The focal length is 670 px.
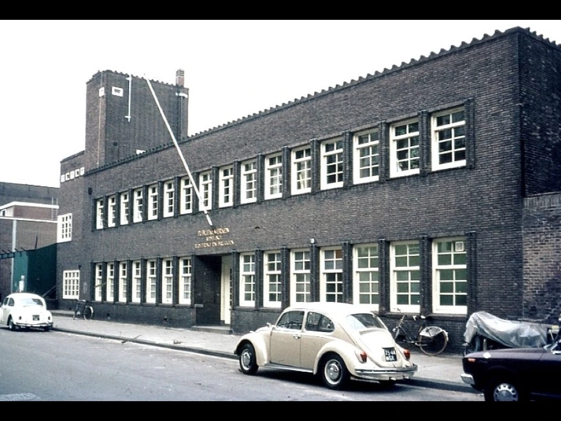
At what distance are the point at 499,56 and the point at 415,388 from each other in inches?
354

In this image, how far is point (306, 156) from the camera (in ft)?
76.1

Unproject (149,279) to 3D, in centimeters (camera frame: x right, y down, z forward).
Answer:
(-624, 331, 3200)

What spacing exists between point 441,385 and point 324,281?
9.01 meters

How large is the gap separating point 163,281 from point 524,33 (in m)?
19.4

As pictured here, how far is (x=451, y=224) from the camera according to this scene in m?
18.0

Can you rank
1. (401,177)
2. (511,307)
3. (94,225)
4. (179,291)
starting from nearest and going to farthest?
(511,307) → (401,177) → (179,291) → (94,225)

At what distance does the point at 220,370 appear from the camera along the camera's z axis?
15.7 metres

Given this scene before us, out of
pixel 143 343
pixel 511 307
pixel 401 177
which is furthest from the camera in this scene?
pixel 143 343

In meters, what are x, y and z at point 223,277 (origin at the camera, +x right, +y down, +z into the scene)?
(-2.43, 2.88, 28.84)

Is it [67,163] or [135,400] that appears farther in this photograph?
[67,163]

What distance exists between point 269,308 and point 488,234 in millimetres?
9450

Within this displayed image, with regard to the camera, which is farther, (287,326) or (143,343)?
(143,343)

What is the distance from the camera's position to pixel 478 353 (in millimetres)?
10798

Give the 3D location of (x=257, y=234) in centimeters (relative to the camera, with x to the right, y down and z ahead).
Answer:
(-85, 90, 2486)

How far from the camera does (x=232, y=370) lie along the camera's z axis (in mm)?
15687

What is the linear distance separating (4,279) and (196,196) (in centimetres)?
3622

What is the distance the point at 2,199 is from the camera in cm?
7524

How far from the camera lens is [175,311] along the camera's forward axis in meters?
29.2

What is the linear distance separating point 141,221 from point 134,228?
0.82 meters

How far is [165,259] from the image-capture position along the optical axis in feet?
101

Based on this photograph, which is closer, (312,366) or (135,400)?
(135,400)

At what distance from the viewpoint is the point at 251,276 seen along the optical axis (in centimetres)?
2567
